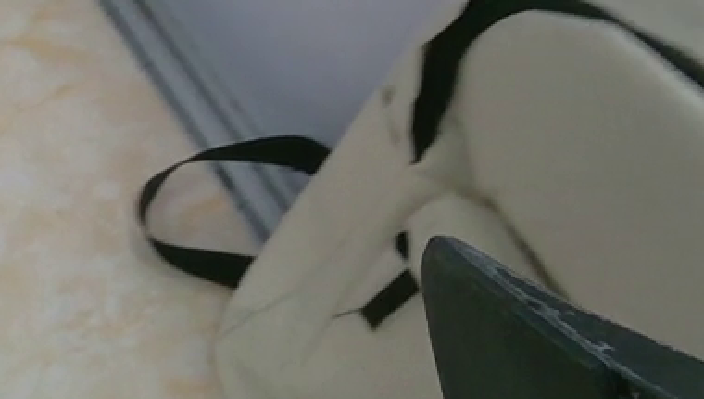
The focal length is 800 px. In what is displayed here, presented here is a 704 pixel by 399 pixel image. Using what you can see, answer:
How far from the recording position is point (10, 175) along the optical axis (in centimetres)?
48.9

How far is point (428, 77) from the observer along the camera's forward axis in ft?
1.020

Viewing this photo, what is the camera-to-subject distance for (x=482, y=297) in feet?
0.404

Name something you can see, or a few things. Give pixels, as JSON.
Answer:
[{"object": "bag", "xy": [623, 242]}]

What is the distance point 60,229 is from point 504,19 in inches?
12.95

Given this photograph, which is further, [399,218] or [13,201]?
[13,201]

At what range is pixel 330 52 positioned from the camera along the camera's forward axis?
1.589ft

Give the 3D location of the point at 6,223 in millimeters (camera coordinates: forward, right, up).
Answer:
(473, -214, -16)

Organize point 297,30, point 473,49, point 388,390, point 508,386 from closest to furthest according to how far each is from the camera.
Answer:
point 508,386
point 473,49
point 388,390
point 297,30

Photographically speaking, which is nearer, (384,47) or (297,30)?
(384,47)

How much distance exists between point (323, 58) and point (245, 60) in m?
0.098

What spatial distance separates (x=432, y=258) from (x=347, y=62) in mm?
340

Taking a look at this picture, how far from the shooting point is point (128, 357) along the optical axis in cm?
45.6

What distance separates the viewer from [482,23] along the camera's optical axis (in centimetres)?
26.9

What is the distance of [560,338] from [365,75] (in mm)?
374

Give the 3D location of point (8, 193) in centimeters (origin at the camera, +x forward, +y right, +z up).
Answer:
(48.2, -21.8, 0.3)

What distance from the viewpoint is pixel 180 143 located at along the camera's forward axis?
0.538 meters

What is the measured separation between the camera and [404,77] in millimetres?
333
